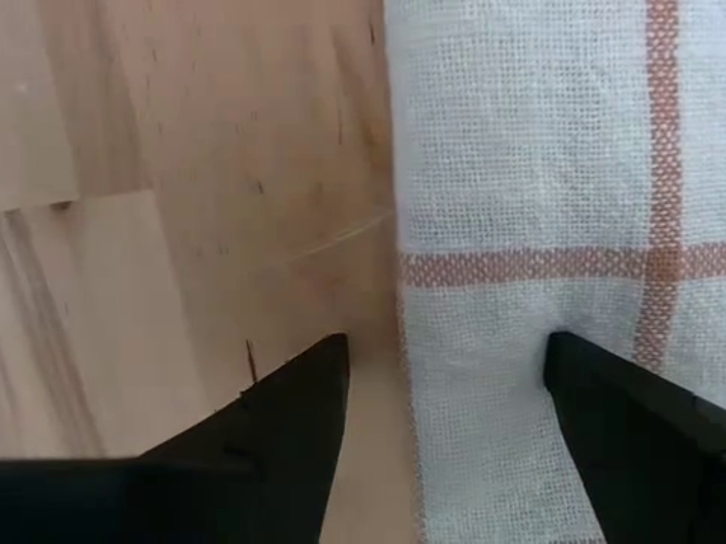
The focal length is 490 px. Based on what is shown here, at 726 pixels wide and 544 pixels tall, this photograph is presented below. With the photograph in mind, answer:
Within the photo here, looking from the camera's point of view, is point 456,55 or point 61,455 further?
point 61,455

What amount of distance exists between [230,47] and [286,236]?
0.127 feet

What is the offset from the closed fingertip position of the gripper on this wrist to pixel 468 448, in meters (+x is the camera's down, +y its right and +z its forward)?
(0.023, 0.005, 0.007)

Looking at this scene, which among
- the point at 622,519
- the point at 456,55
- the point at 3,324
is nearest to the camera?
the point at 622,519

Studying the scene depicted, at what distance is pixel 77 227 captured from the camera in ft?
0.366

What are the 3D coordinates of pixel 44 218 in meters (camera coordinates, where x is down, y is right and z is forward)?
(-0.011, -0.068, 0.112)

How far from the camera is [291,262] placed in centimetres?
10.9

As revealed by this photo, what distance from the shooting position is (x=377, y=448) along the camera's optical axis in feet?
0.384

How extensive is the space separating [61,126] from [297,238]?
5.3 cm

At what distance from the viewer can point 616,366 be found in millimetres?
84

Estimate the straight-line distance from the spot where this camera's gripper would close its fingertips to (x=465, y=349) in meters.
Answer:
0.004

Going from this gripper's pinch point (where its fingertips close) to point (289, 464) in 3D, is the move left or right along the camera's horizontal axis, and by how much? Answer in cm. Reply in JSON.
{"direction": "left", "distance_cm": 3.0}

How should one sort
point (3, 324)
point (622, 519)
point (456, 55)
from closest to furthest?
point (622, 519), point (456, 55), point (3, 324)

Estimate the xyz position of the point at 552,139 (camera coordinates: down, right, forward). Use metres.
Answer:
(-0.027, 0.039, 0.098)

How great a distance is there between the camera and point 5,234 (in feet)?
0.372

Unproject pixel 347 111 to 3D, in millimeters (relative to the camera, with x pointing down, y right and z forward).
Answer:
(-32, -3, 101)

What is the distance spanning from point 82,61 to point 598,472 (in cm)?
12.5

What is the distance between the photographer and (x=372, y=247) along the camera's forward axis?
0.106 metres

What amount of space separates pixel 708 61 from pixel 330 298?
0.298ft

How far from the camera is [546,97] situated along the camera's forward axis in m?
0.096

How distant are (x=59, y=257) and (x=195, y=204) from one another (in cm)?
3.3

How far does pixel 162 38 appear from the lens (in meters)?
0.101

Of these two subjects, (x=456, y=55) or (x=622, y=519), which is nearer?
(x=622, y=519)

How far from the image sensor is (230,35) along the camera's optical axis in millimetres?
100

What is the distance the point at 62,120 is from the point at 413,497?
0.114 metres

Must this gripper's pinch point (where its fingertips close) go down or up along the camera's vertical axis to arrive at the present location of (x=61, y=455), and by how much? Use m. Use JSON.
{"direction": "down", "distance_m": 0.025}

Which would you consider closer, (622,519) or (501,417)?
(622,519)
